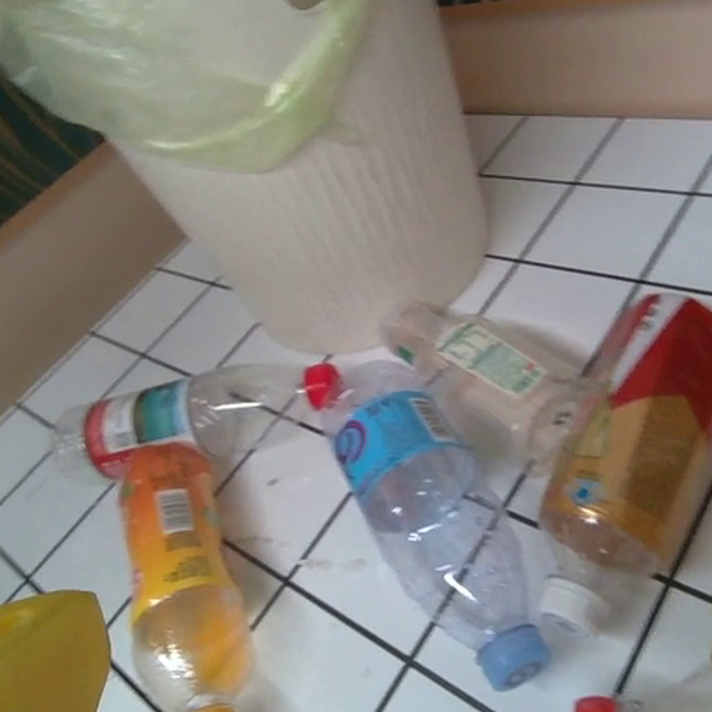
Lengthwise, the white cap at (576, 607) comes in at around 28 millimeters.
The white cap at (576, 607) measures 19 millimeters across.
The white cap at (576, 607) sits 308 millimeters from the camera.
